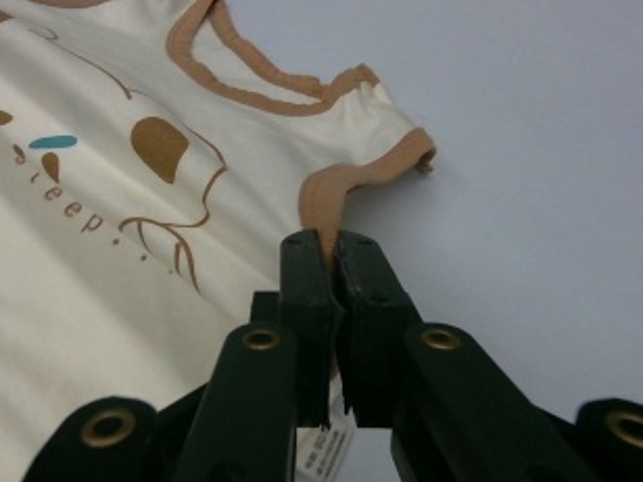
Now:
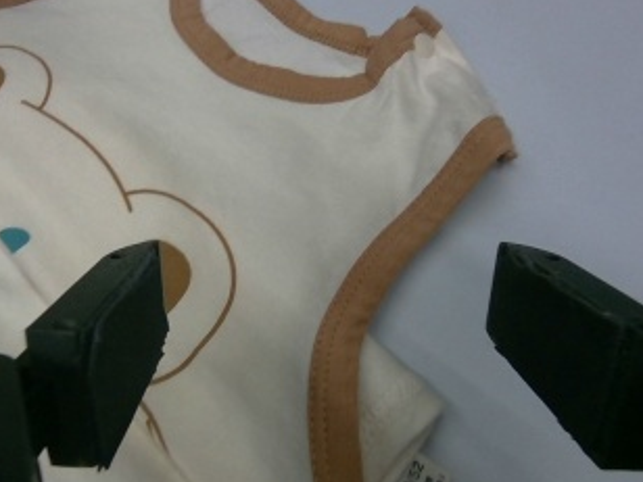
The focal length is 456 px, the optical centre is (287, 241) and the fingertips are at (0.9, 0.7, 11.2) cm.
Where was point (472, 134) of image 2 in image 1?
[406, 137]
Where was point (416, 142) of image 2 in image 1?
[364, 140]
